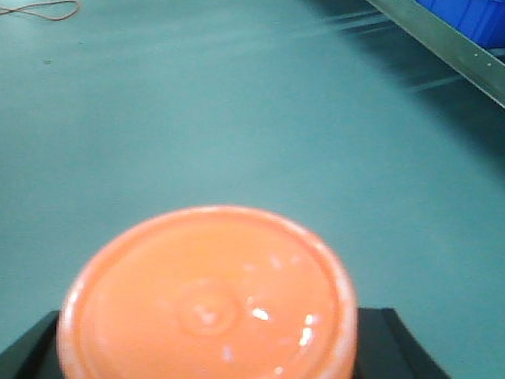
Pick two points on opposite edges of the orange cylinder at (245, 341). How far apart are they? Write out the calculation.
Actual size ≈ 5.2 cm
Endpoints: (57, 341), (357, 341)
Apparent size = 357 - 57 = 300 px
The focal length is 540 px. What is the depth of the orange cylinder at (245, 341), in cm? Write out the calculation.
Depth = focal length · actual size / apparent size = 540 · 5.2 / 300 = 9.4 cm
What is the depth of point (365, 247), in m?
1.528
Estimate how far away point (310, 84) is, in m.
2.103
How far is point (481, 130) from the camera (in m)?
1.930
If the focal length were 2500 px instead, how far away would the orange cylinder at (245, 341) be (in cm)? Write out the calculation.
Depth = focal length · actual size / apparent size = 2500 · 5.2 / 300 = 43.3 cm
